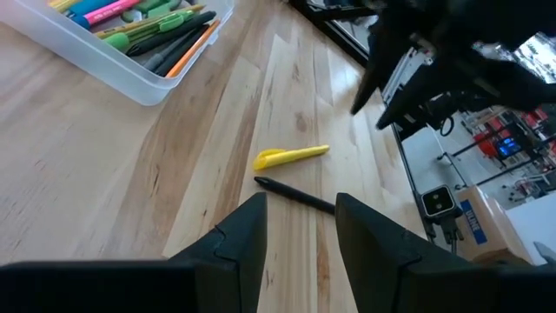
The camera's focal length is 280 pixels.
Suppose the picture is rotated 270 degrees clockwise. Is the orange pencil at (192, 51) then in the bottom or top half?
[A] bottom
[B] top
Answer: [A]
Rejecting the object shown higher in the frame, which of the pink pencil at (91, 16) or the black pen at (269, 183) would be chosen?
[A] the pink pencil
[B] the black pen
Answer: [B]
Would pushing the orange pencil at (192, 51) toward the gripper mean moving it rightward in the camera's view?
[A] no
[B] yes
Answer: [B]
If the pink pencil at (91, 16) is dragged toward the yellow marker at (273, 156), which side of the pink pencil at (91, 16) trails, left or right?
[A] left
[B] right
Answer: [A]
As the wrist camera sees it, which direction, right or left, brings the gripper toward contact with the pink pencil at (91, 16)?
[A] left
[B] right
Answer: [A]
